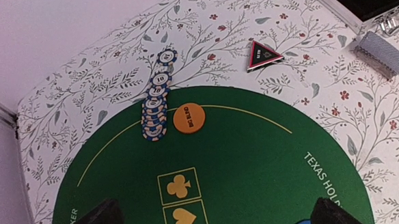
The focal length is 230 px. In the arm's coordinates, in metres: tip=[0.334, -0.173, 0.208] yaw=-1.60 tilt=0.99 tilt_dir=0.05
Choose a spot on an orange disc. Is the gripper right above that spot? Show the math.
Orange disc: pixel (189, 117)
Spot straight below the gripper: (236, 219)
Offset right in the image ≈ -0.066 m
Offset up in the image ≈ 0.146 m
Image right, in the arm's axes = (cos(yaw), sin(yaw)) = (cos(-1.60), sin(-1.60)) = (-0.029, -1.000)
Image up, in the arm's axes = (-sin(yaw), cos(yaw)) = (1.000, -0.029)
Move = offset right × image right + offset up × image up = -0.066 × (-0.029, -1.000) + 0.146 × (1.000, -0.029) = (0.148, 0.062) m
Target = tip + move = (0.334, -0.173) + (0.148, 0.062) = (0.482, -0.111) m
Distance to move = √(0.148² + 0.062²) = 0.160 m
Lined up (within 0.02 m)? 0.160 ≥ 0.02, so no
